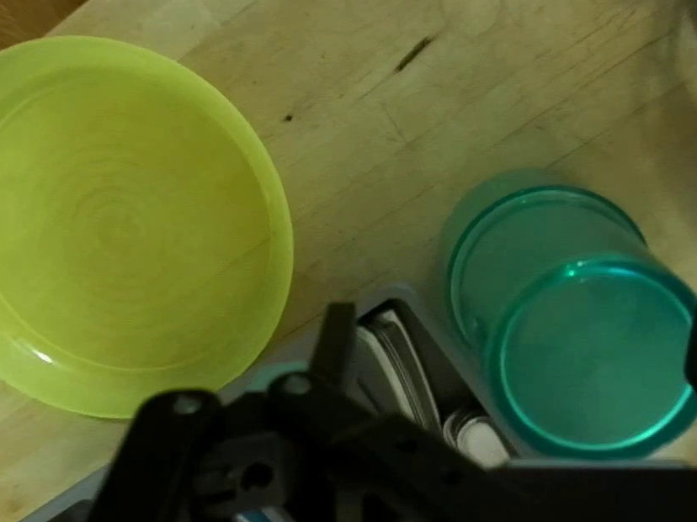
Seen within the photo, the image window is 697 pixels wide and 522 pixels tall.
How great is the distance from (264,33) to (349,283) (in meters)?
0.127

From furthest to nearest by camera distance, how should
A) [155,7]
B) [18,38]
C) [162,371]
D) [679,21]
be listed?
[18,38]
[162,371]
[155,7]
[679,21]

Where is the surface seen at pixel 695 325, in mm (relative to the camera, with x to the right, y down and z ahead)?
(87, 16, 148)

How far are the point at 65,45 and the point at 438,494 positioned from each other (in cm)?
27.7

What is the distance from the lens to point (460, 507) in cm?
7.7

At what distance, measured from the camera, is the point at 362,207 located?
1.005 ft

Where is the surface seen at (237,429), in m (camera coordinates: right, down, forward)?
(-0.020, 0.030, 0.113)

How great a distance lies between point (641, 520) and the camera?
0.268 feet

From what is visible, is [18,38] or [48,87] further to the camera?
[18,38]

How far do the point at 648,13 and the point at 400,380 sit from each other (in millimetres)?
205

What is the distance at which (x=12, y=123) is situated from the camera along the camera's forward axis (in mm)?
314

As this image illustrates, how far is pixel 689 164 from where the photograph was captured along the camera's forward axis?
0.925 ft

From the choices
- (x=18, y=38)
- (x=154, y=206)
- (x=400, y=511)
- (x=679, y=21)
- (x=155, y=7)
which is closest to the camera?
(x=400, y=511)

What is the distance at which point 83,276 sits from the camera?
331 millimetres

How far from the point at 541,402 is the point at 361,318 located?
0.133m

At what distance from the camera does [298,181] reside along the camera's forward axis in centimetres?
30.7

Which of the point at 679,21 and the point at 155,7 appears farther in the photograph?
the point at 155,7

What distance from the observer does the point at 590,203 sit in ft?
0.779

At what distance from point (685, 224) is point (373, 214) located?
0.153 m

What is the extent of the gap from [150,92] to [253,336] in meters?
0.127

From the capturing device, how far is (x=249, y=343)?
31.7 cm

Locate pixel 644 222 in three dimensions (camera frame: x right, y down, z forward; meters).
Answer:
(0.145, -0.019, 0.291)
